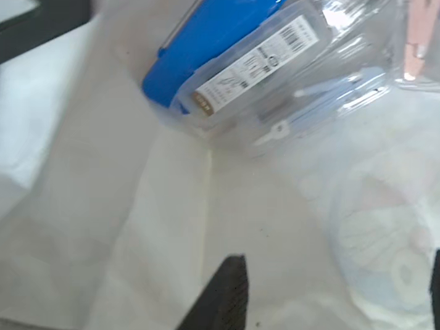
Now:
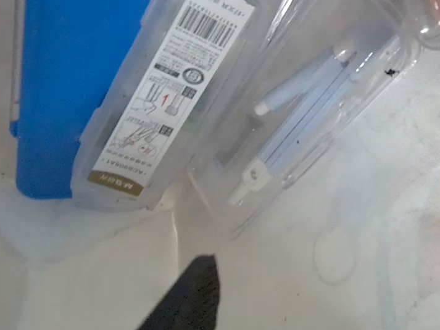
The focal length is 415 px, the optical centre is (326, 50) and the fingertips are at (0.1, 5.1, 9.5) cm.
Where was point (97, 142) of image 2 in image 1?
[205, 76]
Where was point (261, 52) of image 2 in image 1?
[308, 65]
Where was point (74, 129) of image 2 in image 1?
[193, 65]
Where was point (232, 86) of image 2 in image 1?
[287, 76]
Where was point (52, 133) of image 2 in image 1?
[179, 63]
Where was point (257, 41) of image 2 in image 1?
[309, 57]
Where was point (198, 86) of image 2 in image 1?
[273, 67]
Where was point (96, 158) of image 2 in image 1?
[200, 85]
